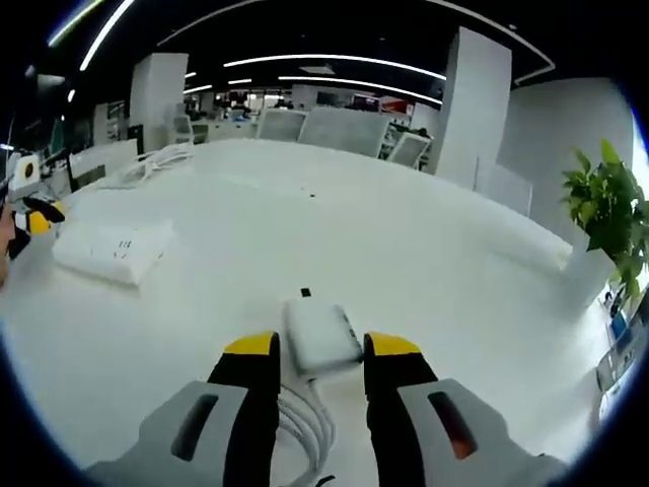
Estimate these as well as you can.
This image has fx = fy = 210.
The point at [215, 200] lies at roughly 30.0 centimeters from the camera.
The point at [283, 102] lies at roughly 407.3 centimeters from the camera.
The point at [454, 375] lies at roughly 11.9 centimeters from the camera.
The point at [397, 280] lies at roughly 21.0 centimeters from the camera.
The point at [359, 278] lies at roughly 20.5 centimeters from the camera.
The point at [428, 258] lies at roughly 25.3 centimeters from the camera.
